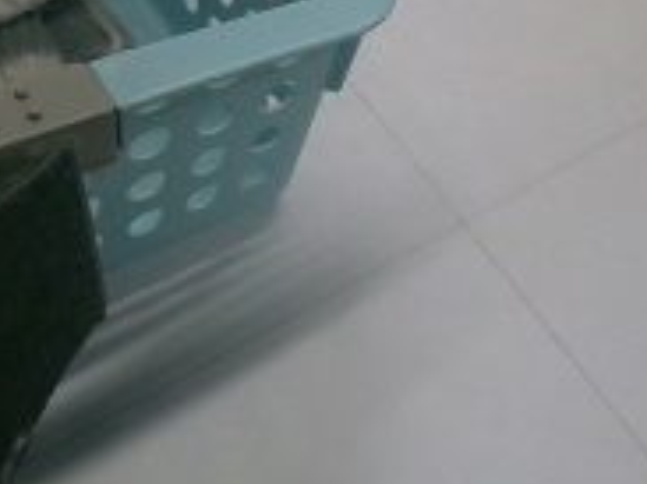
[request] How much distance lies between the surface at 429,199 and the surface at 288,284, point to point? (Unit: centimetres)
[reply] My estimate is 5.3 cm.
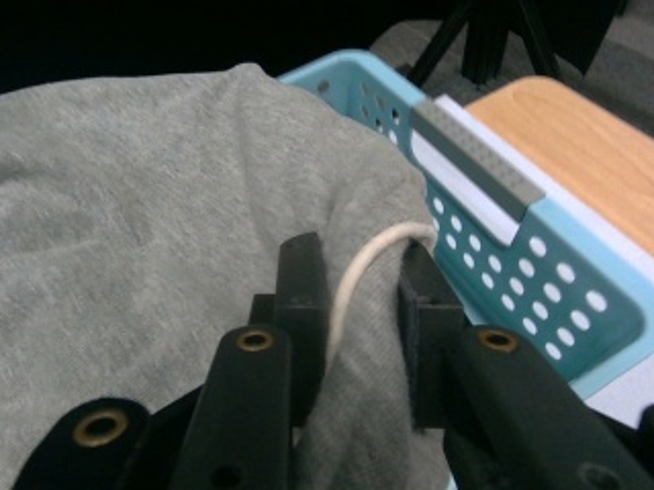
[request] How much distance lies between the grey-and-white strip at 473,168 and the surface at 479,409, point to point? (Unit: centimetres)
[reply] My estimate is 15.7 cm.
